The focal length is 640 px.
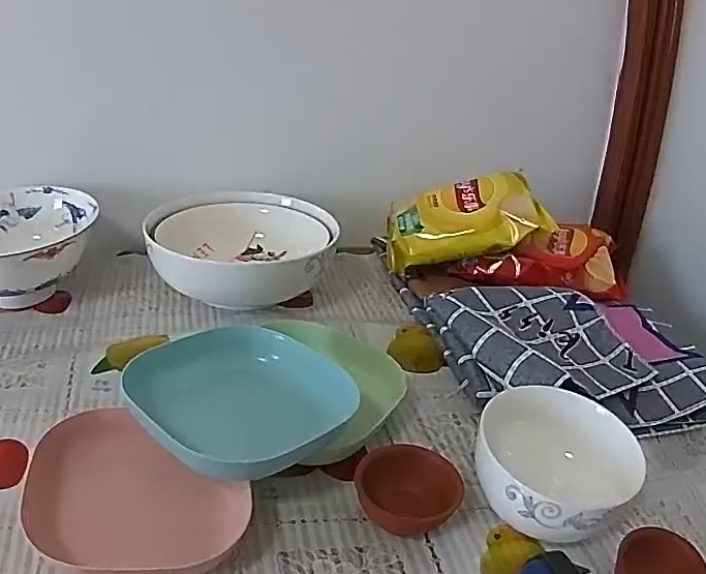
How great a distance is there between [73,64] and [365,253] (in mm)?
402

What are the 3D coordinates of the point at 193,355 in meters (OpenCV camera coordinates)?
(-0.116, 0.049, 0.453)

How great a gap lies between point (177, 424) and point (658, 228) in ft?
2.291

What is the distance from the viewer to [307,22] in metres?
0.671

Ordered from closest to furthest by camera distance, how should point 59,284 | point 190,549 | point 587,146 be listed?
1. point 190,549
2. point 59,284
3. point 587,146

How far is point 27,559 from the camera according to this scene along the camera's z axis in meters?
0.321

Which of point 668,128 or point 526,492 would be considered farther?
point 668,128

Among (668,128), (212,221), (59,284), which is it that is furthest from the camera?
(668,128)

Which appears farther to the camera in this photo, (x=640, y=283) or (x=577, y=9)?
(x=640, y=283)

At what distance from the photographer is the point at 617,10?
2.485ft

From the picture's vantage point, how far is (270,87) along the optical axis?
0.693 metres

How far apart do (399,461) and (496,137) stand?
517 millimetres

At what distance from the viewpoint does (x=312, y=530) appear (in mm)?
382

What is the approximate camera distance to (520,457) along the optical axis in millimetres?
432

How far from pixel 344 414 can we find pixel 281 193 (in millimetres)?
406

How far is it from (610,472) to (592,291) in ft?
0.942

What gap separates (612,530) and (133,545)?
0.331 m

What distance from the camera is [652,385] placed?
540 mm

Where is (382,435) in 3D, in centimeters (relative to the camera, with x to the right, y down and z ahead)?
(2.4, 11.2, 47.3)

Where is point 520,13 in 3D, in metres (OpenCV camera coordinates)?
(0.218, -0.344, 0.730)

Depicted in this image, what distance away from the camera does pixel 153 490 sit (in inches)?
15.02

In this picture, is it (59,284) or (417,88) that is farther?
(417,88)

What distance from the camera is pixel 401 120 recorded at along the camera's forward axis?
2.473ft
